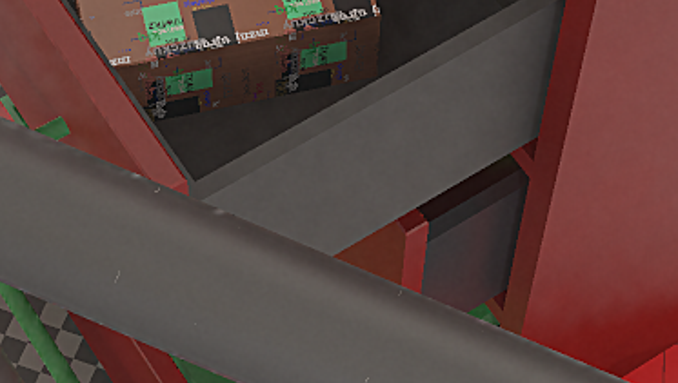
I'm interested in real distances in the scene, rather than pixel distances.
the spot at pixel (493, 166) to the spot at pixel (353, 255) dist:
11.8 cm
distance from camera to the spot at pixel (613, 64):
82.5 cm
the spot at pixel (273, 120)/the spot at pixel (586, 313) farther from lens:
The spot at pixel (586, 313)
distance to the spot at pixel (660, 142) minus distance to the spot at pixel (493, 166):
-14.7 cm
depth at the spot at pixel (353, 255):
99.4 cm
